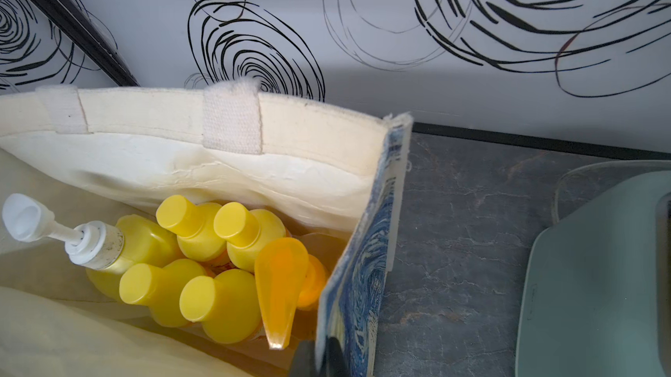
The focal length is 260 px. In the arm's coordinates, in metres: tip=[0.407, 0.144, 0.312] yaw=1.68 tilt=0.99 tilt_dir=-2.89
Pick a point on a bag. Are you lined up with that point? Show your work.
Bag: at (46, 145)
Spot straight below the gripper: (363, 357)
Gap right in the picture ~ -0.244 m
Gap up in the picture ~ 0.145 m
Picture right, in the arm's axes = (cos(yaw), sin(yaw)) = (cos(1.68), sin(1.68)) = (-0.109, 0.994)
Picture up, in the arm's axes = (-sin(yaw), cos(yaw)) = (-0.994, -0.109)
Move = gap right * picture right + gap up * picture up = -0.244 * (-0.109, 0.994) + 0.145 * (-0.994, -0.109) = (-0.118, -0.258) m
Goal = tip + move = (0.407, 0.144) + (-0.118, -0.258) = (0.289, -0.114) m
Length of the move = sqrt((-0.118)**2 + (-0.258)**2) = 0.284 m
Lined up (within 0.02 m)? 0.284 >= 0.02, so no
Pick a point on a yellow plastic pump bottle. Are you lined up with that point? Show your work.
Yellow plastic pump bottle: at (249, 229)
Spot straight below the gripper: (363, 357)
Gap right in the picture ~ -0.064 m
Gap up in the picture ~ 0.074 m
Picture right, in the arm's axes = (cos(yaw), sin(yaw)) = (cos(1.68), sin(1.68)) = (-0.109, 0.994)
Picture up, in the arm's axes = (-sin(yaw), cos(yaw)) = (-0.994, -0.109)
Move = gap right * picture right + gap up * picture up = -0.064 * (-0.109, 0.994) + 0.074 * (-0.994, -0.109) = (-0.067, -0.072) m
Goal = tip + move = (0.407, 0.144) + (-0.067, -0.072) = (0.340, 0.072) m
Length of the move = sqrt((-0.067)**2 + (-0.072)**2) = 0.098 m
Lined up (within 0.02 m)? 0.098 >= 0.02, so no
